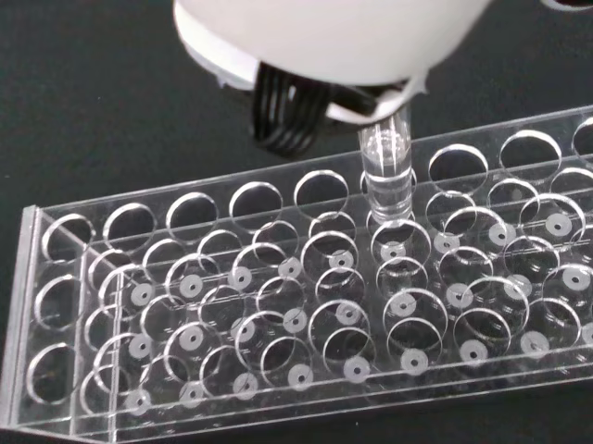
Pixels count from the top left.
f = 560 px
Q: closest to cam between pixel [7, 80] and pixel [54, 272]?
A: pixel [54, 272]
Q: What's the camera depth reading for pixel [266, 417]?
A: 23.7 centimeters
Q: how far is it pixel [9, 141] to pixel [7, 80]
A: 4.5 centimeters
Q: Find the real distance, not the image one, between pixel [51, 92] and pixel [266, 417].
A: 22.8 centimeters
Q: Checking: how far is pixel [239, 112] from my camera right now?
A: 30.7 centimeters
Q: How far off is pixel [6, 243] from whoever took this picture?
A: 29.6 centimeters
Q: camera to pixel [51, 92] distance pls
A: 33.5 centimeters
